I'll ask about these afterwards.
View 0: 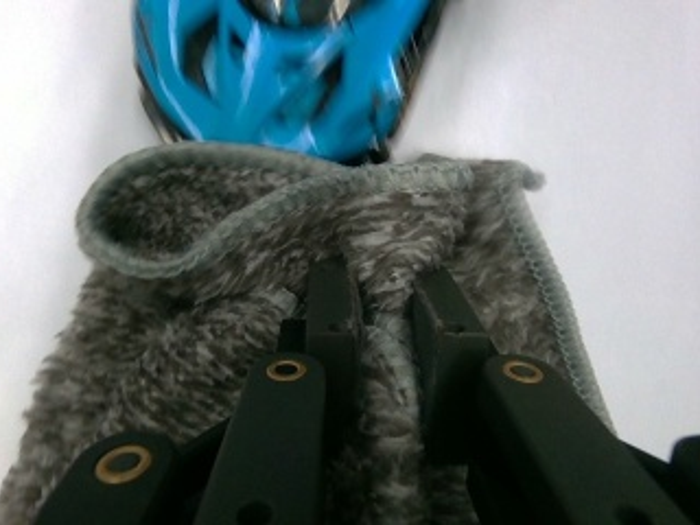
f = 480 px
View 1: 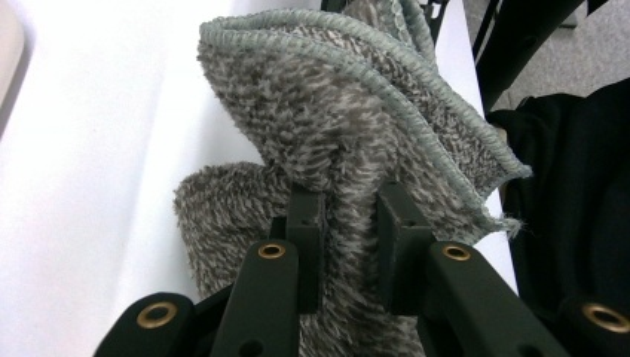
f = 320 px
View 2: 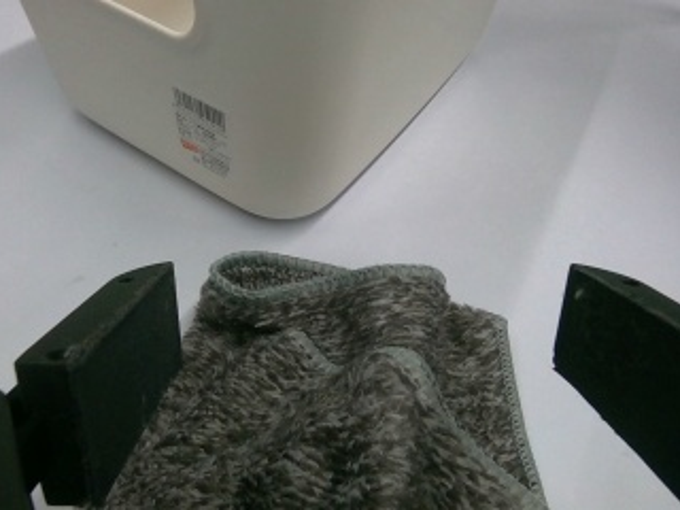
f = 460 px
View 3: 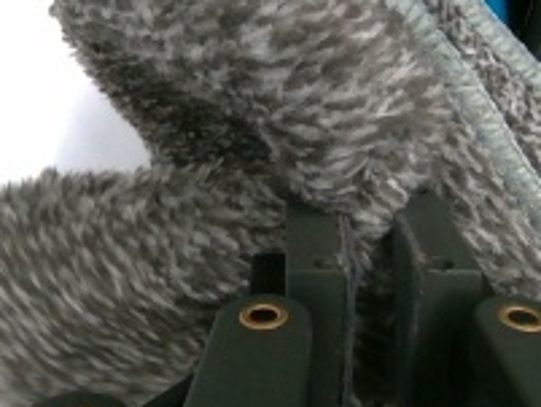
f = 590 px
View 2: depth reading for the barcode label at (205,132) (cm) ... 18.2
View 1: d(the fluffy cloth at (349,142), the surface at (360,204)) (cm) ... 1.8
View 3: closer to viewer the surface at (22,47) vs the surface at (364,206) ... surface at (364,206)
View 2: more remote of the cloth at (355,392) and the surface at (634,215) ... surface at (634,215)
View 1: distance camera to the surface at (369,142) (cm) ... 9.1
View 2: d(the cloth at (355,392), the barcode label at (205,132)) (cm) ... 11.8
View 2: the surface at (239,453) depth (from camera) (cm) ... 12.4
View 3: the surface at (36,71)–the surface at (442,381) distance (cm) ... 14.2
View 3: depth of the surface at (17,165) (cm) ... 16.4
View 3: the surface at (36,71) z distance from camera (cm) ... 16.9
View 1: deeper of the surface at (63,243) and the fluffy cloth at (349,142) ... surface at (63,243)
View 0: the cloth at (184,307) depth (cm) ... 9.7
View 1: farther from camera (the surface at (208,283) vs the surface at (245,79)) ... surface at (208,283)
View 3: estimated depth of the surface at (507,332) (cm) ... 6.6
